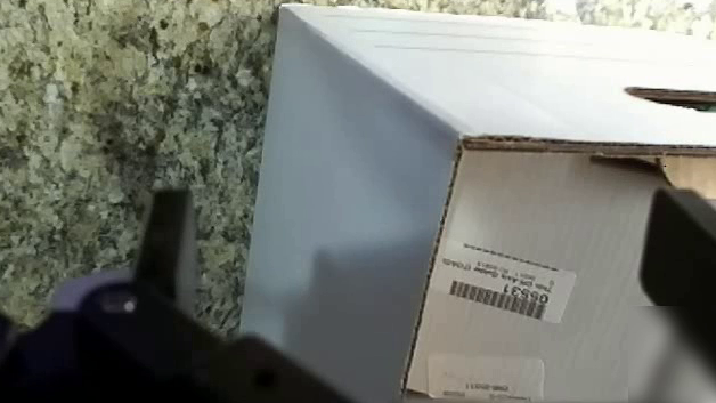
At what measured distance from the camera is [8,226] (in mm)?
486

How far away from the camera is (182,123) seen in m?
0.502

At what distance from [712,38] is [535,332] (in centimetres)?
33.6

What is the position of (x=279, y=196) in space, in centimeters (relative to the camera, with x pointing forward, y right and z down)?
(48.2, -4.6, -0.3)

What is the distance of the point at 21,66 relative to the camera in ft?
1.503

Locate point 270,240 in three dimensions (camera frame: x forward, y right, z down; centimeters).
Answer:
(49.5, -5.2, 2.3)

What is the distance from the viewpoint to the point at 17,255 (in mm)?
493

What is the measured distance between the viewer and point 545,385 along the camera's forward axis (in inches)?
15.64

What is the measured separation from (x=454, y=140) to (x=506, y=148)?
0.062 ft

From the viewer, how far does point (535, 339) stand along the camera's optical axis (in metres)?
0.392

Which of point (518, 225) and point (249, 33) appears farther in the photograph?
point (249, 33)

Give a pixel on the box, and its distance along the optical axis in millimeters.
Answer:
(351,233), 360 millimeters

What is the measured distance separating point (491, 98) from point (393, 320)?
0.092 metres

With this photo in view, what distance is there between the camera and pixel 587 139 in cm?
28.8

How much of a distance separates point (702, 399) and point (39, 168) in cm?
36.6

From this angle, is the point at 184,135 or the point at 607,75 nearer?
the point at 607,75

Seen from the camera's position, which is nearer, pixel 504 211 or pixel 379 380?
pixel 379 380

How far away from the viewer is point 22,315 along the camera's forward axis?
507 mm
